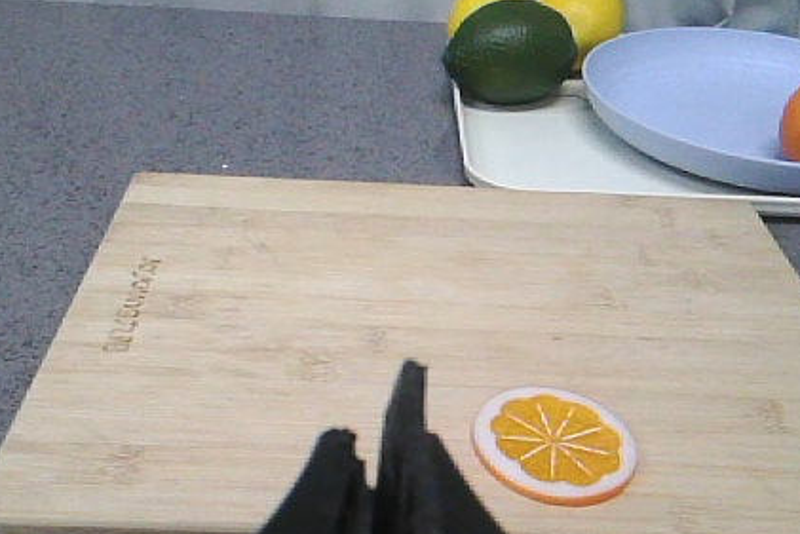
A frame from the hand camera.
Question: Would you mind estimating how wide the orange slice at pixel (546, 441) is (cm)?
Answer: Around 5.7 centimeters

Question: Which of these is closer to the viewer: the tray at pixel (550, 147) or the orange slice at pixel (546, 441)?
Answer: The orange slice

